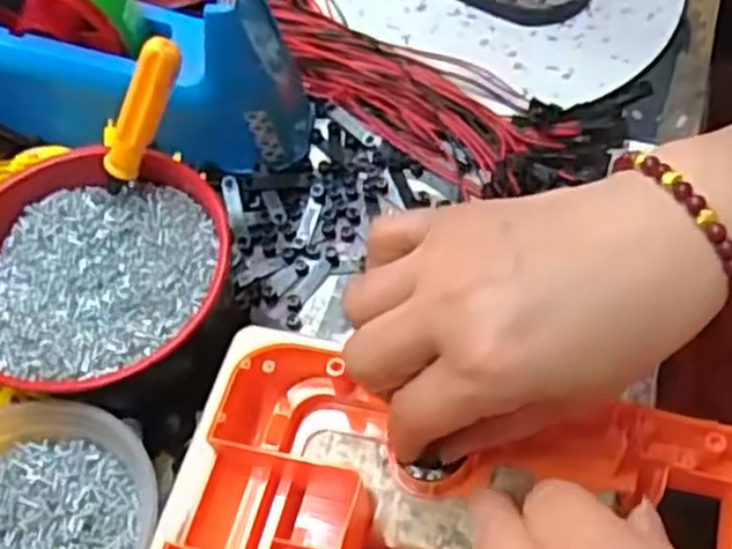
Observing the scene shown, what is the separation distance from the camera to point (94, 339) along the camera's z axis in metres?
0.360

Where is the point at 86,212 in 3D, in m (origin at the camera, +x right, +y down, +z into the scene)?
(-0.133, -0.027, 0.402)

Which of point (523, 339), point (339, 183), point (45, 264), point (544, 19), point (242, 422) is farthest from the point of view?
point (544, 19)

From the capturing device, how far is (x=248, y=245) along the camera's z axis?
1.445 feet

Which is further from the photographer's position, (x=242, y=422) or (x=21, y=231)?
(x=21, y=231)

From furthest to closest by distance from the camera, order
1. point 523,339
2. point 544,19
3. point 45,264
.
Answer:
point 544,19 → point 45,264 → point 523,339

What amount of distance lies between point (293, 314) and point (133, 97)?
125 mm

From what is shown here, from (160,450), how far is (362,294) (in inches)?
6.70

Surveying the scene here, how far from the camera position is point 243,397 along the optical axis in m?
0.312

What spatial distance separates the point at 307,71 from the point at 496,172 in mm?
133

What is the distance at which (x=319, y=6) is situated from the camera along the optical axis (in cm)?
54.4

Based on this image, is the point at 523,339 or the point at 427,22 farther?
the point at 427,22

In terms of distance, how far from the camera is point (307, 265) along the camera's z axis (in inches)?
16.96

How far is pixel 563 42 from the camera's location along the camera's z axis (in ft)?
1.661

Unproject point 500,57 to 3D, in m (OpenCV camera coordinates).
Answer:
(0.084, -0.130, 0.507)

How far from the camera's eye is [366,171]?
0.462 m

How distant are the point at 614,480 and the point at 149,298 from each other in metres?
0.221

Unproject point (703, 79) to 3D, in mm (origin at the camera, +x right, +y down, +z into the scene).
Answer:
(200, -113, 478)

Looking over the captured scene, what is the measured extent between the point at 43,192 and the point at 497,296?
25.8cm

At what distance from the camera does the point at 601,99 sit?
1.551 feet

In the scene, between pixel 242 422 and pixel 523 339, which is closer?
pixel 523 339

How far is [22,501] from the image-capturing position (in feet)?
1.070

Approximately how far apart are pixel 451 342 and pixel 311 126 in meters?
0.272
